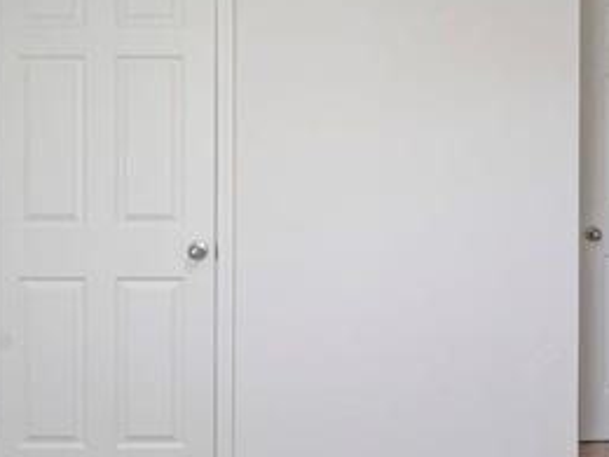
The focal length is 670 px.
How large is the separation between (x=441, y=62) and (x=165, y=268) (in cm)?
126

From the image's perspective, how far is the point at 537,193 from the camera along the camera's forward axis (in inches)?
92.9

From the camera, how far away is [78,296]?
2571mm

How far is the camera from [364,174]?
2.43m

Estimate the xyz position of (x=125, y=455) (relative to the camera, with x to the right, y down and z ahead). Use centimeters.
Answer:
(-64, 83, 257)

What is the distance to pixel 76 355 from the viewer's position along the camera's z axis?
8.48 ft

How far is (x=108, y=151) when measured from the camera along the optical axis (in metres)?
2.53

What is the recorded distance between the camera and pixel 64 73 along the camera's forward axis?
8.31 feet

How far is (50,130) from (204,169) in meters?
0.58

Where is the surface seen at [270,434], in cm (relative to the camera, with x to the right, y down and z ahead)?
(-11, 75, 251)

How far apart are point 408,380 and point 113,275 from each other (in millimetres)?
1149

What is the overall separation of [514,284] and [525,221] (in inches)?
9.3

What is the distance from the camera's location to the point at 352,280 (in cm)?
245

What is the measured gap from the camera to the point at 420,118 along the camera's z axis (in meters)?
2.39

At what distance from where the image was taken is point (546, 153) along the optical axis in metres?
2.35

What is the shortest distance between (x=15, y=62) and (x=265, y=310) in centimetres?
128

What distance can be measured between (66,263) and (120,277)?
0.66 feet

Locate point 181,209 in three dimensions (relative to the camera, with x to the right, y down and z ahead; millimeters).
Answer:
(-433, -72, 2510)
